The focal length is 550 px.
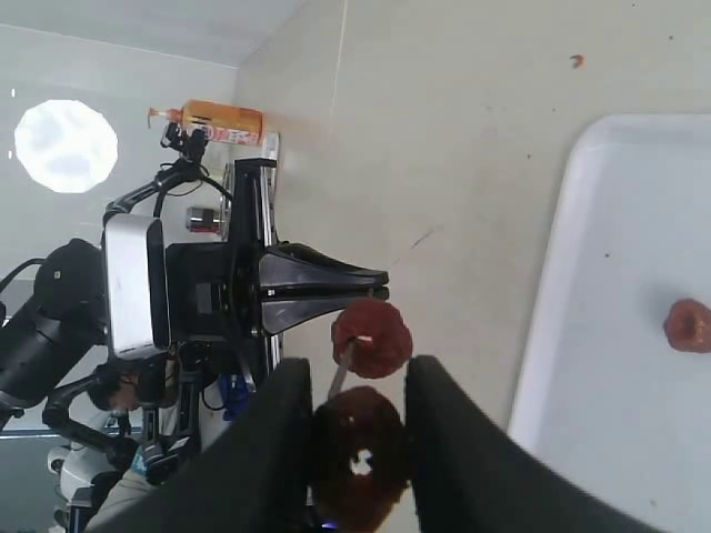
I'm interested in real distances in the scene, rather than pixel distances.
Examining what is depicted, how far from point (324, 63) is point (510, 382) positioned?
26.09 inches

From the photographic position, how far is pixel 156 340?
0.777 feet

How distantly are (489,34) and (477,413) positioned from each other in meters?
0.415

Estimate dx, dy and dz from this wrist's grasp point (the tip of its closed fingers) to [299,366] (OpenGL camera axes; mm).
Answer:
(-12, 9, 11)

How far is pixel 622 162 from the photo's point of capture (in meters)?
0.303

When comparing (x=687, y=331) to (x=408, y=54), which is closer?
(x=687, y=331)

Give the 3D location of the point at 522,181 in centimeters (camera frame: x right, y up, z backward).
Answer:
(11.9, 4.5, -38.6)

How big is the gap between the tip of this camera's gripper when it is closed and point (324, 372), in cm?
65.1

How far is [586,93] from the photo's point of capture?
1.104 feet

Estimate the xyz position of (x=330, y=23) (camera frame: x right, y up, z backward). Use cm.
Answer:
(-3.7, 35.5, -88.5)

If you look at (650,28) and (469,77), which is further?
(469,77)

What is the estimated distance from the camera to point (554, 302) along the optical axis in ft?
1.122

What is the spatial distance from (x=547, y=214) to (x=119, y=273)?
26.0 cm

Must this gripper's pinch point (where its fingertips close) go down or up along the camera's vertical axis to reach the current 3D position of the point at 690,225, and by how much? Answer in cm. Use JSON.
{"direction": "up", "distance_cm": 4.3}

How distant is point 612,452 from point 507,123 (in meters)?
0.233

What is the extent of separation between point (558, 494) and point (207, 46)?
1.709 m

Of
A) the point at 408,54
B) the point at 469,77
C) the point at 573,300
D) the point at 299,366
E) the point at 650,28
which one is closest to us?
the point at 299,366

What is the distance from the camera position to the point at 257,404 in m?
0.094

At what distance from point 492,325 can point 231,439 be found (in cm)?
34.3

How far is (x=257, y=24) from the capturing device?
1.306 meters

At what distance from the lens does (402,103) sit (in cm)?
59.1

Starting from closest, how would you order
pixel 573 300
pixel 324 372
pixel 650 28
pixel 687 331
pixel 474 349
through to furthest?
1. pixel 687 331
2. pixel 650 28
3. pixel 573 300
4. pixel 474 349
5. pixel 324 372

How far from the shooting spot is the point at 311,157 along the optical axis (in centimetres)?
92.0

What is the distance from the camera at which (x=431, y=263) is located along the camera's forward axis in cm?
49.9

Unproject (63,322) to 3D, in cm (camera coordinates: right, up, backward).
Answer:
(-17.3, -4.7, -33.0)

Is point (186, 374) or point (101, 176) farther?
point (101, 176)

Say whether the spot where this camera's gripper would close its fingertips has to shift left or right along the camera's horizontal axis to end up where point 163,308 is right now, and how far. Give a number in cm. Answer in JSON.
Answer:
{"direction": "left", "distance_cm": 8.4}
